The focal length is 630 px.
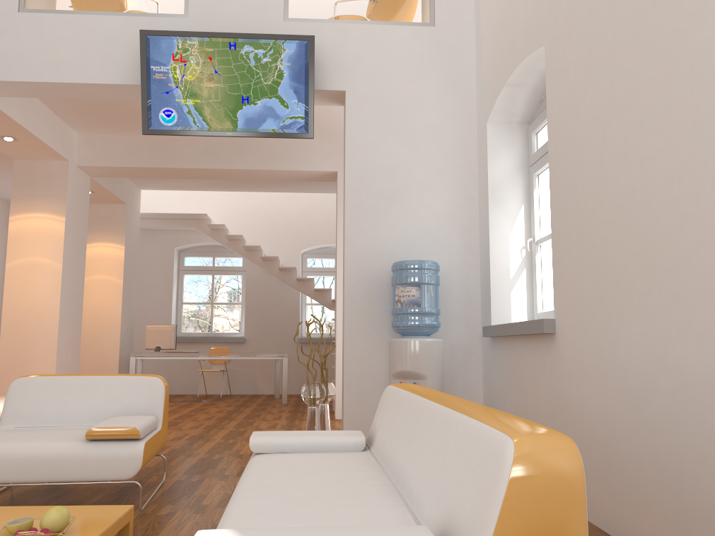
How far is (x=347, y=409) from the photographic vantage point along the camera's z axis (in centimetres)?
497

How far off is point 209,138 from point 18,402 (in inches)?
183

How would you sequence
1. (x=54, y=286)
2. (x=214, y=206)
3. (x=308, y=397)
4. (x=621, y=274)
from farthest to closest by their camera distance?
(x=214, y=206)
(x=54, y=286)
(x=308, y=397)
(x=621, y=274)

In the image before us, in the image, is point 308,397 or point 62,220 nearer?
point 308,397

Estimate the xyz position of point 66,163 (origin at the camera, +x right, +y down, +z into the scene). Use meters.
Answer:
(-3.40, -1.22, 7.34)

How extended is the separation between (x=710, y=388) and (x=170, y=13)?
496 centimetres

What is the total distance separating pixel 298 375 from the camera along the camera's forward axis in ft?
37.0

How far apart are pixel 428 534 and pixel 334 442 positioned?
1508 mm

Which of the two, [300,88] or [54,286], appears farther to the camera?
[54,286]

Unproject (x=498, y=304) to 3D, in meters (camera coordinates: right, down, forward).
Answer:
(1.09, 0.28, 4.84)

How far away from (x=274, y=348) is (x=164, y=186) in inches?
135

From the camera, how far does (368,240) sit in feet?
16.9

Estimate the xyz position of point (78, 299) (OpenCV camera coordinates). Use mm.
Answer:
(-3418, 386, 7696)

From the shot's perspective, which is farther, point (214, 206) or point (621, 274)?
point (214, 206)

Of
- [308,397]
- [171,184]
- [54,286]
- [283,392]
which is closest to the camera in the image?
[308,397]

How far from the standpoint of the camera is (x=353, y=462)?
2.56 meters

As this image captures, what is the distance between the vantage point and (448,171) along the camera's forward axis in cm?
527

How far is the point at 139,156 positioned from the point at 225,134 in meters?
2.95

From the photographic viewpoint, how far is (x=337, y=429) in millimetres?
6424

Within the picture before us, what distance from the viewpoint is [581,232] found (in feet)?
10.4

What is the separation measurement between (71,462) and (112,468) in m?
0.20

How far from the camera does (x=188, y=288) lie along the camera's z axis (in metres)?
13.4

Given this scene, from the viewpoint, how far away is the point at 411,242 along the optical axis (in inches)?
204
